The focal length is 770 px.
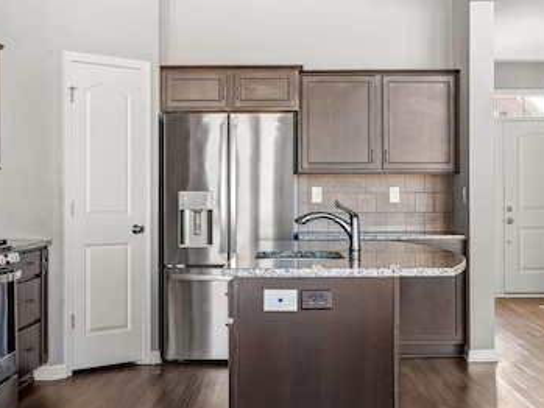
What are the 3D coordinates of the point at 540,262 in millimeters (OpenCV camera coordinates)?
(3179, 693, 8957)

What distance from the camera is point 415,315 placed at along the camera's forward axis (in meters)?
5.69

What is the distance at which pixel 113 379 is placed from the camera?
509cm

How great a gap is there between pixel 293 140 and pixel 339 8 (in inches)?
50.4

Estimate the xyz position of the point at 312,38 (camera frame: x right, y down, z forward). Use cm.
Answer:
(33, -135, 624)

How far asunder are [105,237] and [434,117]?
266cm

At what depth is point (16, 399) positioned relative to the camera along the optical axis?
168 inches

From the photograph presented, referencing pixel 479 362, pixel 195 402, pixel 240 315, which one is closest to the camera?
pixel 240 315

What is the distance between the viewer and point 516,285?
896 cm

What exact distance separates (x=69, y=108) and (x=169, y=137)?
2.41ft

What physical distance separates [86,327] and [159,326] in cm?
56

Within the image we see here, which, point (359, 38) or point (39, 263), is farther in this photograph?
point (359, 38)

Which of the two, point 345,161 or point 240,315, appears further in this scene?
point 345,161

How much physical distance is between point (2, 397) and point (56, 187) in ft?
5.21

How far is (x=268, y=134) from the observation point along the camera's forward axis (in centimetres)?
563

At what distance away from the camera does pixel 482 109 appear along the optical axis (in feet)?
18.3

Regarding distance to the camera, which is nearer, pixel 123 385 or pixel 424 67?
pixel 123 385

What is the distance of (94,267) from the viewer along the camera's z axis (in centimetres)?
532

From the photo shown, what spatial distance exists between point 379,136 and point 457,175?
0.70 m

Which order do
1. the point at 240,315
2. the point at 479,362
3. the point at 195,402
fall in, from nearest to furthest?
the point at 240,315 → the point at 195,402 → the point at 479,362

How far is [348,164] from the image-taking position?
6.01m

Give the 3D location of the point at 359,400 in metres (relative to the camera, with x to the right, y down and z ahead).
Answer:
(0.33, 0.73, 2.84)

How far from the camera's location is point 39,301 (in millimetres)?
4950
